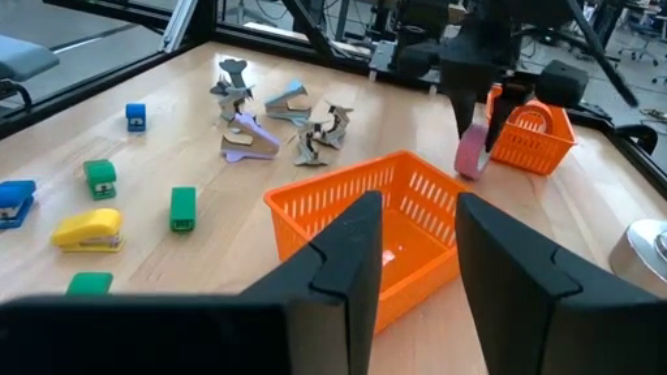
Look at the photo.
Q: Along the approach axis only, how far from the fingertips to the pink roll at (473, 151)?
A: Around 0.325m.
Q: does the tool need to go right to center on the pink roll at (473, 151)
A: Yes.
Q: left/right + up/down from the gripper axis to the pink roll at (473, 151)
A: Right by 0.086m / down by 0.115m.
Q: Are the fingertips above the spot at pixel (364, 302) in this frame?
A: Yes.
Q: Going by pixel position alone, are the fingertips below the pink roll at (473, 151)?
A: Yes.
